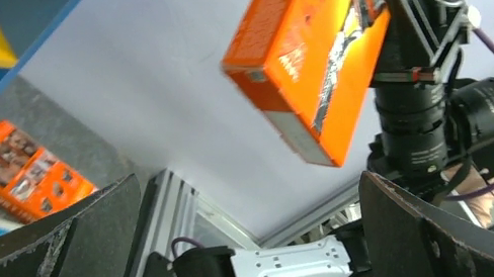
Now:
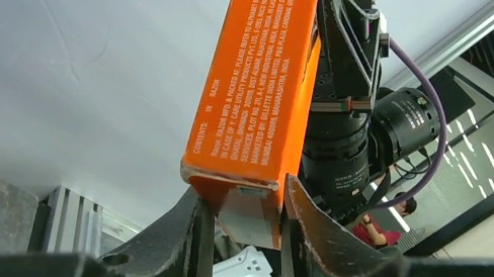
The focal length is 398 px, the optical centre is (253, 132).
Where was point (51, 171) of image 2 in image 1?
[160, 153]
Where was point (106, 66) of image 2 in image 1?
[215, 64]
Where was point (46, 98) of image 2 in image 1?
[164, 89]
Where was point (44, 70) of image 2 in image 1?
[165, 65]
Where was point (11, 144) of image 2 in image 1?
[133, 126]
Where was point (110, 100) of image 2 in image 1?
[216, 95]
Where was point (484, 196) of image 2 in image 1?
out of view
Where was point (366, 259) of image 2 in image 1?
on the gripper
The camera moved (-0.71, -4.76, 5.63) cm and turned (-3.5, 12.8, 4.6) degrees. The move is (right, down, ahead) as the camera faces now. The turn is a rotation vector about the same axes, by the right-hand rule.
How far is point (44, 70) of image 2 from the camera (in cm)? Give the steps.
In image 1: (165, 65)
Lens distortion: small
With the camera's turn undone = (165, 65) rotated by (3.5, -12.8, -4.6) degrees = (57, 45)
Shift in y = 45 - 70 = -25 px
Pixels from centre = 45 - 132 = -87 px
Depth = (focal length * move down - pixels from centre * move ahead) / shift = (398 * (-4.76) - (-87) * 5.63) / (-25) = (-1894.48 - (-489.81)) / (-25) = -1404.67 / (-25) = 56.2 cm
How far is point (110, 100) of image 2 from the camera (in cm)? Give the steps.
In image 1: (216, 95)
Lens distortion: small
With the camera's turn undone = (216, 95) rotated by (3.5, -12.8, -4.6) degrees = (118, 75)
Shift in y = 75 - 100 = -25 px
Pixels from centre = 75 - 132 = -57 px
Depth = (focal length * move down - pixels from centre * move ahead) / shift = (398 * (-4.76) - (-57) * 5.63) / (-25) = (-1894.48 - (-320.91)) / (-25) = -1573.57 / (-25) = 62.9 cm
